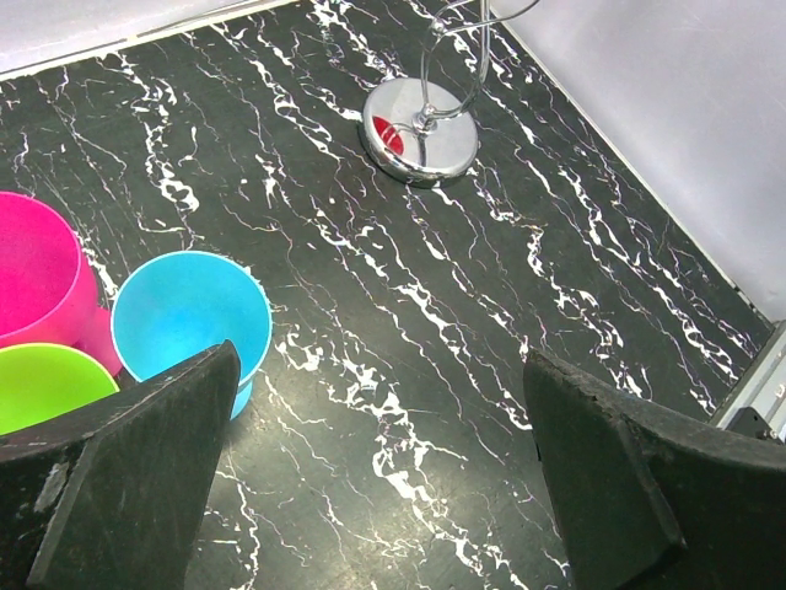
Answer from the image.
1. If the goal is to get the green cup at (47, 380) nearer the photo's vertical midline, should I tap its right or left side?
left
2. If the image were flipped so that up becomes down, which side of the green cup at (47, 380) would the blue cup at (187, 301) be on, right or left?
right
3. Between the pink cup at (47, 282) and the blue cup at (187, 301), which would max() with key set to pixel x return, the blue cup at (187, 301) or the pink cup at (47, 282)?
the blue cup
